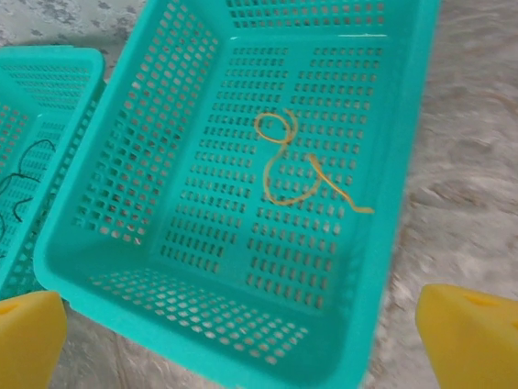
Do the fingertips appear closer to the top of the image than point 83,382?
Yes.
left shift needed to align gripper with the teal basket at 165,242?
Yes
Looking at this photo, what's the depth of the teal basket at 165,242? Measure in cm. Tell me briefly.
That's 36.3cm.
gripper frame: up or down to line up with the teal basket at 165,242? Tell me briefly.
Shift down.
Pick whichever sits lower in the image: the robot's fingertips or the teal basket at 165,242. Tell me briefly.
In the image, the robot's fingertips appear lower than the teal basket at 165,242.
